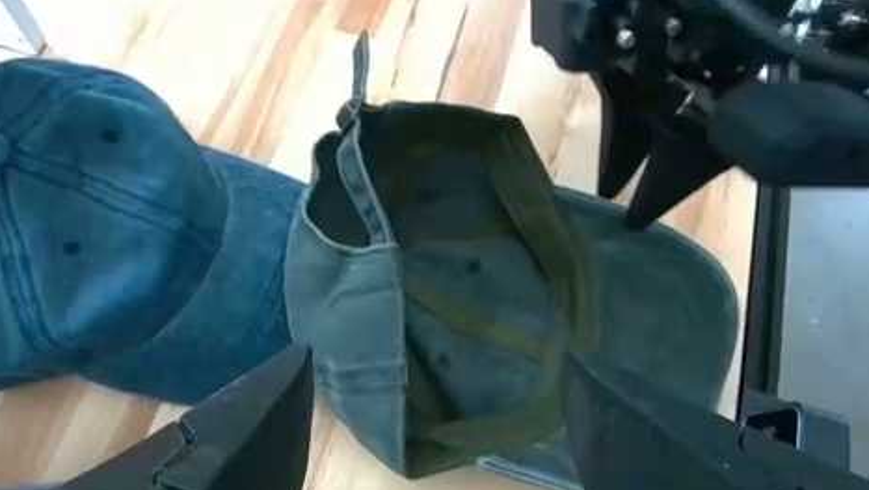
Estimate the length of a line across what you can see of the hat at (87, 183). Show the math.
Actual span ≈ 16.6 cm
Edges: (71, 373), (98, 69)
Span in pixels = √((98 − 71)² + (373 − 69)²) = 305 px
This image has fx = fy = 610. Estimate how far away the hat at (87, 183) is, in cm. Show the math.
Distance = focal length × actual span / span in pixels = 610 × 16.6 / 305 = 33.2 cm
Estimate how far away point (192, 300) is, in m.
0.325
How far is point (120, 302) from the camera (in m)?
0.310
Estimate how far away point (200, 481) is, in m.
0.061
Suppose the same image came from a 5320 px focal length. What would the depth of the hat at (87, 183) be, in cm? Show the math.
Distance = focal length × actual span / span in pixels = 5320 × 16.6 / 305 = 289.5 cm
